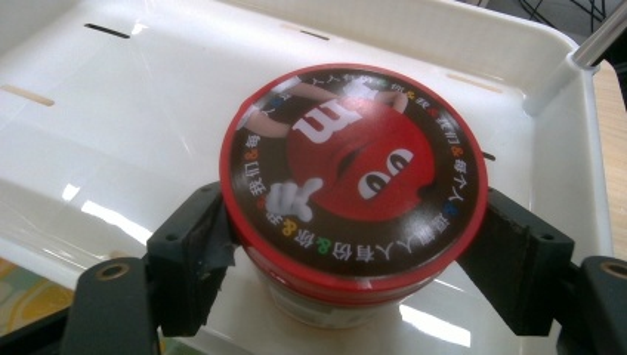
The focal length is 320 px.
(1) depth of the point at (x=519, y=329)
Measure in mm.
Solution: ~73 millimetres
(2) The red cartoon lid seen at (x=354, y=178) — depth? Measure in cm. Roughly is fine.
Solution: ~7 centimetres
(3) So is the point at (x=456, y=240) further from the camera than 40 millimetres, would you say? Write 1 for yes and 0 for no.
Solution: 1
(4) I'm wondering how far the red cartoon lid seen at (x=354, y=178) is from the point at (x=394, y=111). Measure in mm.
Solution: ~22 millimetres
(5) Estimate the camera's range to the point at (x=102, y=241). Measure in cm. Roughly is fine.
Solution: ~17 centimetres
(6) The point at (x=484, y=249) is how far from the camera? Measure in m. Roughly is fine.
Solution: ~0.08 metres
